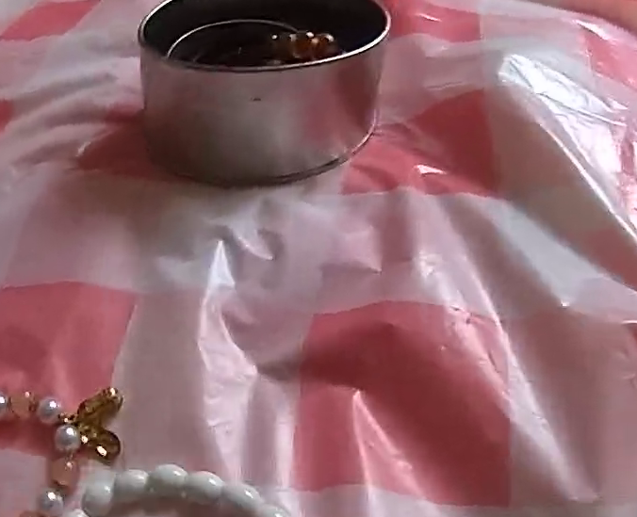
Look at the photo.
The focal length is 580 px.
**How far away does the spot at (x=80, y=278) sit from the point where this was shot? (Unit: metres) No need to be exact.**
0.18 metres.

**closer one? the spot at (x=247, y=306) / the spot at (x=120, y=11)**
The spot at (x=247, y=306).

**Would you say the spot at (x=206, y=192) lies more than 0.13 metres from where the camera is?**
Yes.

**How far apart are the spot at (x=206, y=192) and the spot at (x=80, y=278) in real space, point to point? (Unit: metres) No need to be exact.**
0.05 metres.

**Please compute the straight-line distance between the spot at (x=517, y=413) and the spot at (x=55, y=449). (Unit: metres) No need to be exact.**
0.13 metres.

